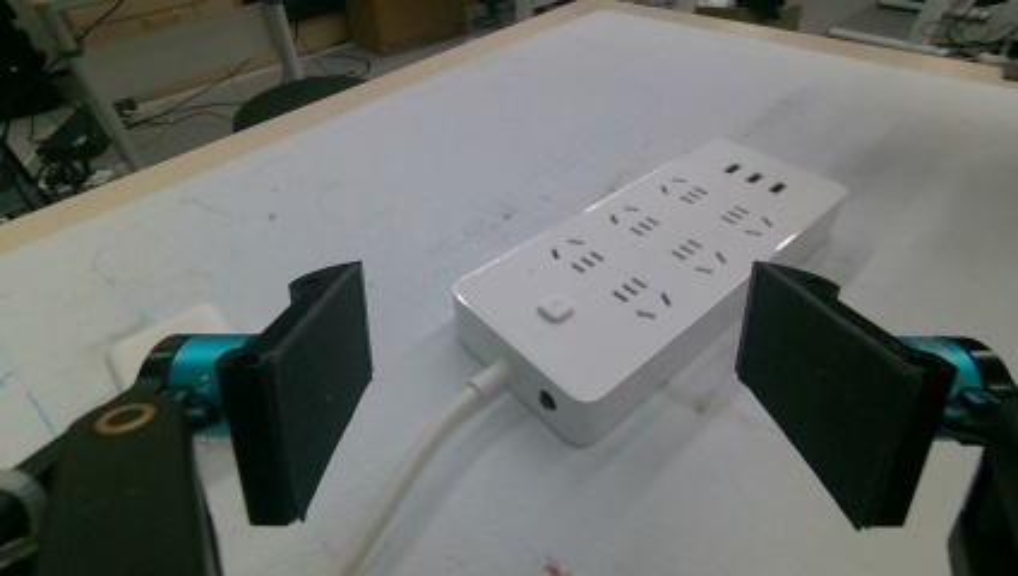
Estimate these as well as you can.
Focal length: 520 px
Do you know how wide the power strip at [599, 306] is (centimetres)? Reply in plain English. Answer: The width of the power strip at [599, 306] is 9 centimetres.
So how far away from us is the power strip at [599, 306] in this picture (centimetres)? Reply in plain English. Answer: Seen from the camera, the power strip at [599, 306] lies at a depth of 22 centimetres.
